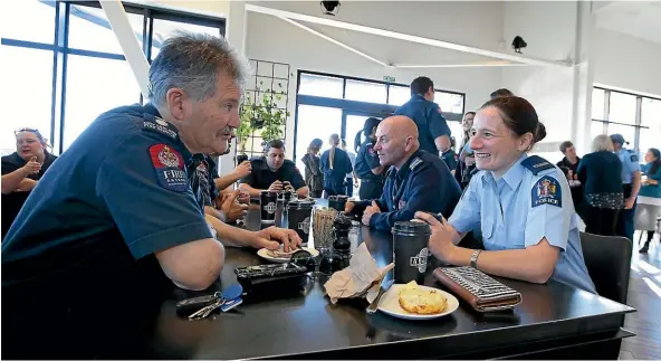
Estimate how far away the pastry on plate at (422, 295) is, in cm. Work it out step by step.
Opposite edges: (399, 291), (445, 309)
True span ≈ 9.5 cm
Span in pixels = √((445 − 399)² + (309 − 291)²) = 49 px
Focal length ≈ 430 px
Distance from the camera = focal length × true span / span in pixels = 430 × 9.5 / 49 = 83.4 cm
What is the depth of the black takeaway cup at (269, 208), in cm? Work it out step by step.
Opposite edges: (268, 190), (268, 225)
True span ≈ 15.3 cm
Span in pixels = 225 − 190 = 35 px
Distance from the camera = focal length × true span / span in pixels = 430 × 15.3 / 35 = 188.0 cm
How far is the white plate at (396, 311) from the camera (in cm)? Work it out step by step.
Opposite edges: (379, 300), (459, 305)
True span ≈ 15.6 cm
Span in pixels = √((459 − 379)² + (305 − 300)²) = 80 px
Distance from the camera = focal length × true span / span in pixels = 430 × 15.6 / 80 = 83.8 cm
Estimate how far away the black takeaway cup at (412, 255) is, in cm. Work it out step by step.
Opposite edges: (417, 219), (418, 283)
True span ≈ 15.3 cm
Span in pixels = √((418 − 417)² + (283 − 219)²) = 64 px
Distance from the camera = focal length × true span / span in pixels = 430 × 15.3 / 64 = 102.8 cm
